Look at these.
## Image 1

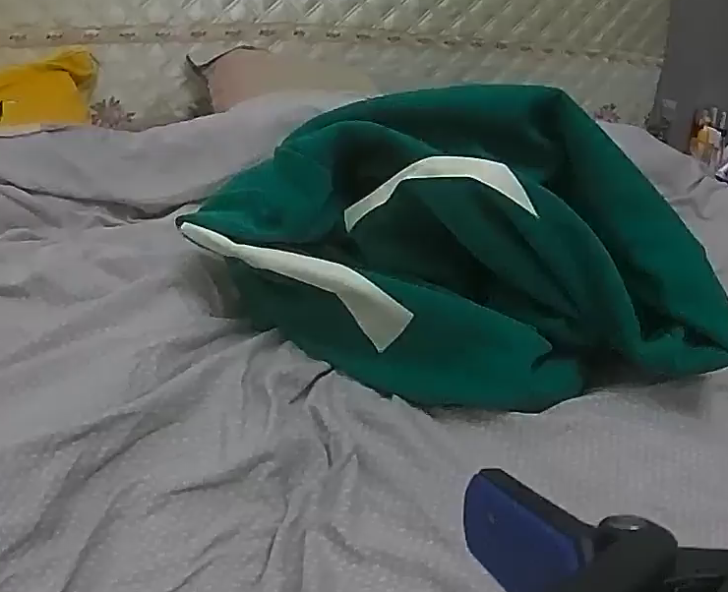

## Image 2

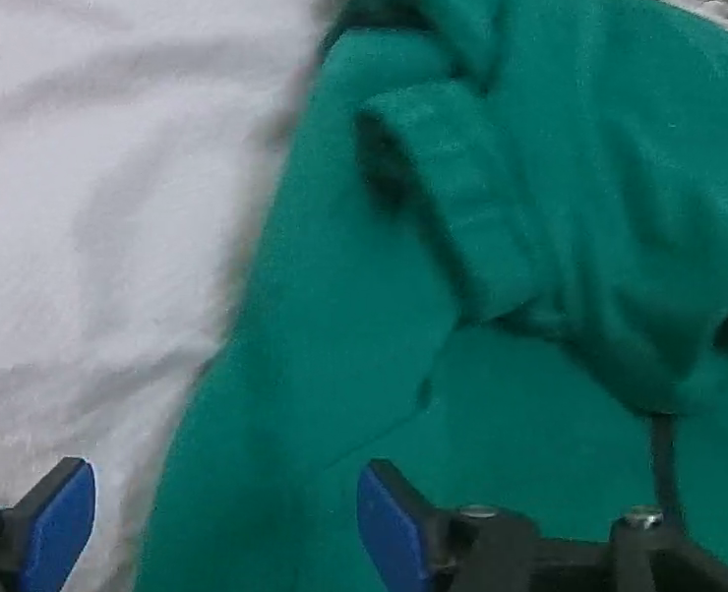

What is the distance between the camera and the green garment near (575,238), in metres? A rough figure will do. That's 0.33 m.
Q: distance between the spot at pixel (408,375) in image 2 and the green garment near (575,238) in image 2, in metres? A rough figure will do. approx 0.12 m
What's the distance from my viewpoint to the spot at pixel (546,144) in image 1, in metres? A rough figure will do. 0.53 m from the camera.
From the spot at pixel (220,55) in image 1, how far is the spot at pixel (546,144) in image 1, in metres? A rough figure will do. That's roughly 0.74 m.
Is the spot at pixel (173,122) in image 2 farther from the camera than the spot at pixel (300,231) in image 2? Yes.
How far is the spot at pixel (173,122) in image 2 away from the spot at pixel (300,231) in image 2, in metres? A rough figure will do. approx 0.09 m
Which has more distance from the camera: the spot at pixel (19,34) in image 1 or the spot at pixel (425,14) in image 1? The spot at pixel (425,14) in image 1, I'd say.
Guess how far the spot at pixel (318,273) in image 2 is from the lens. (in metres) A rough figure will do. Somewhere near 0.26 m.
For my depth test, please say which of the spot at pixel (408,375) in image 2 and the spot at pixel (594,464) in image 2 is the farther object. The spot at pixel (594,464) in image 2 lies farther out.
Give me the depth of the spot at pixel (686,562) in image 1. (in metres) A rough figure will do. I'd say 0.09 m.
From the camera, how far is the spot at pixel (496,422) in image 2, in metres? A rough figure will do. Its depth is about 0.30 m.
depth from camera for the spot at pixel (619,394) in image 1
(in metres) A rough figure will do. Somewhere near 0.51 m.
